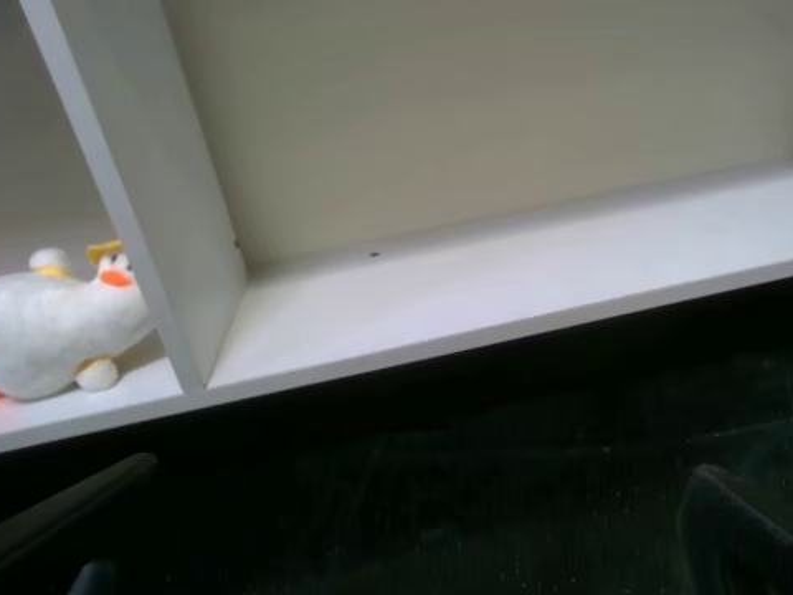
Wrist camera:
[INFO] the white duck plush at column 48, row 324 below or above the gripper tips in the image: Above.
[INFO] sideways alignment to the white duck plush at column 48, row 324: Left 22.0 centimetres.
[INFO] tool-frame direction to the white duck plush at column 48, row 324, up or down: Down.
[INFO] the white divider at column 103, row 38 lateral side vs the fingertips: Left.
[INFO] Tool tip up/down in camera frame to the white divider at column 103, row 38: Up.
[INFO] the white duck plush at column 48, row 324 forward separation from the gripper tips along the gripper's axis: 18.8 centimetres.
